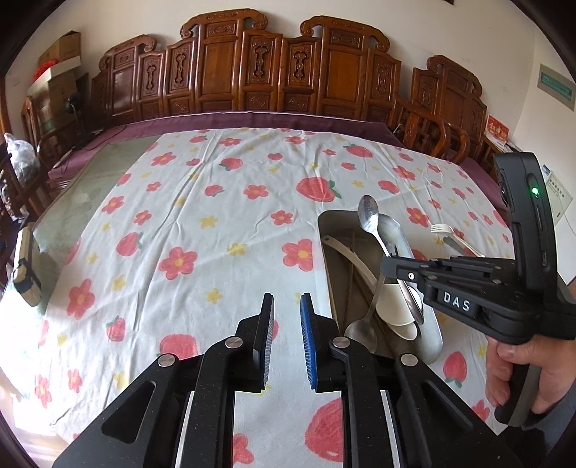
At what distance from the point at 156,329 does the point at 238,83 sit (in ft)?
4.149

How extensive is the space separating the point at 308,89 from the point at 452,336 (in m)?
1.264

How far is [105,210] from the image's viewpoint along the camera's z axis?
337 millimetres

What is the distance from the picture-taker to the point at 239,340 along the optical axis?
0.080 metres

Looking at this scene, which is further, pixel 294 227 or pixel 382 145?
pixel 382 145

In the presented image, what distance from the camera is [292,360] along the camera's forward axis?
212mm

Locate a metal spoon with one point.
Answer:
(371, 220)

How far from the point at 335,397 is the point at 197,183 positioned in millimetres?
417

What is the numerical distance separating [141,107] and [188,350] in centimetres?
152.2

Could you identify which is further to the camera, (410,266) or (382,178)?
(382,178)

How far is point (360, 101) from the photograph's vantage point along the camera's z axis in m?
1.031

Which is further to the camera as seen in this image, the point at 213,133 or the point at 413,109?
the point at 413,109

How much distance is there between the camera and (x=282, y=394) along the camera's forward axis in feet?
0.616

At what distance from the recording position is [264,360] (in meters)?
0.075

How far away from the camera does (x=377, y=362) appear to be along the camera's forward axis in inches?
2.76

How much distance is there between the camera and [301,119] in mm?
987

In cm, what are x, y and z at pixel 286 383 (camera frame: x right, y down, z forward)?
(-0.1, 14.2, 19.6)

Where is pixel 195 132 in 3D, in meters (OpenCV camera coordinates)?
(-0.282, -0.344, 0.571)
